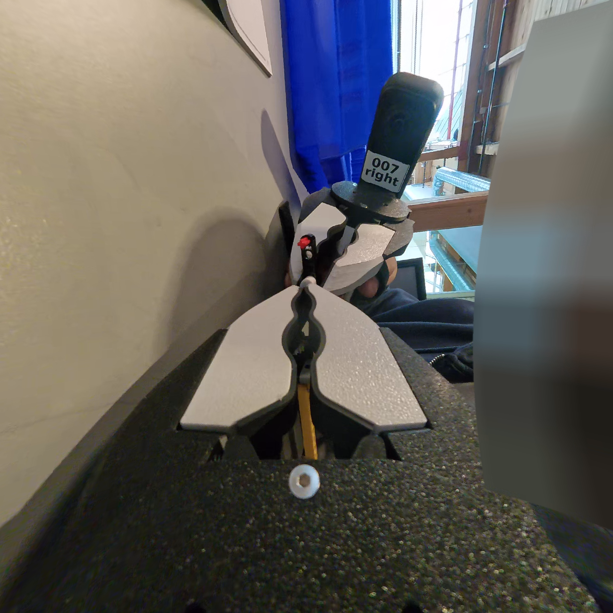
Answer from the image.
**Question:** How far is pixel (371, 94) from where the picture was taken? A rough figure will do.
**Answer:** around 25 centimeters

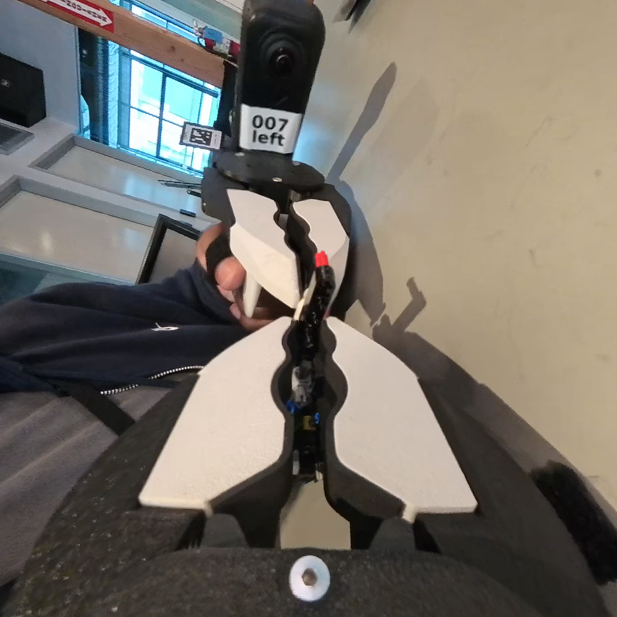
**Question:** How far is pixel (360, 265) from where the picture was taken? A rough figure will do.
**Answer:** around 22 centimeters

